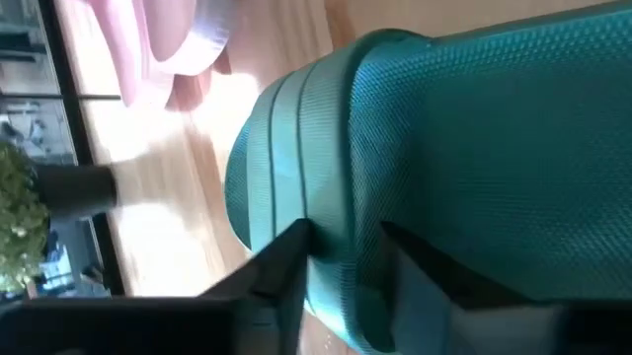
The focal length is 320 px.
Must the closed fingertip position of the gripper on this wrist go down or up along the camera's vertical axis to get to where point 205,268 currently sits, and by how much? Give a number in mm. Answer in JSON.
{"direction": "down", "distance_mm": 64}

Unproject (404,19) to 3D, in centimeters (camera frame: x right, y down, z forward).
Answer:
(3.6, -6.8, 13.4)

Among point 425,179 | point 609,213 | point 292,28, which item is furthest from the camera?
point 292,28

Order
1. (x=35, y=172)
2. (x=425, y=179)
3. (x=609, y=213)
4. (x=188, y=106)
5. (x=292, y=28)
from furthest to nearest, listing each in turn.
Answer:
(x=35, y=172) > (x=188, y=106) > (x=292, y=28) > (x=425, y=179) > (x=609, y=213)

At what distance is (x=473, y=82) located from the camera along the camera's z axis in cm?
9.5

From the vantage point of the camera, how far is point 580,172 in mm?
86

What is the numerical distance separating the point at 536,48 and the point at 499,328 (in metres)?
0.07

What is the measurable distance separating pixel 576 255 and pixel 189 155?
10.64 inches

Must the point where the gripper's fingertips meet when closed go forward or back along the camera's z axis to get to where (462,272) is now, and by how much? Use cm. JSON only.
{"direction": "back", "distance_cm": 4.0}

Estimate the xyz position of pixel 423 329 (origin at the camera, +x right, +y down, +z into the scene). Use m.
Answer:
(0.023, 0.033, 0.071)

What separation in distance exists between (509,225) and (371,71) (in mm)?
65

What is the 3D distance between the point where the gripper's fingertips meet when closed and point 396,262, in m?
0.03

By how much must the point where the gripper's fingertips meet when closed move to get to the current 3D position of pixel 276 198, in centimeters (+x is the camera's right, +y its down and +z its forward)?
(-2.5, -1.3, 0.4)

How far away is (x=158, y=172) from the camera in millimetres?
331

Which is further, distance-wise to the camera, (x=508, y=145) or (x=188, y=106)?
(x=188, y=106)

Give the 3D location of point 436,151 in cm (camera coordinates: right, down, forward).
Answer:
(4.0, -1.0, 10.6)

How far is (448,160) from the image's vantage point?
0.346 feet

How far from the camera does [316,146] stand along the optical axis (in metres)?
0.10

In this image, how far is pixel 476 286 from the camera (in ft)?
0.21

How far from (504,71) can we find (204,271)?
0.29 meters

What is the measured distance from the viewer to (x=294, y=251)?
78mm

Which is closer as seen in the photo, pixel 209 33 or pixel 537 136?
pixel 537 136

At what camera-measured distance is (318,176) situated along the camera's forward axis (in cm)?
9.6

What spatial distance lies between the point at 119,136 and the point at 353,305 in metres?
0.40

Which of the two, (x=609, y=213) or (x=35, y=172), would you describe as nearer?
(x=609, y=213)

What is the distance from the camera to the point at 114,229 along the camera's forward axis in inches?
18.81

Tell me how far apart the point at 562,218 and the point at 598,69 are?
0.04 m
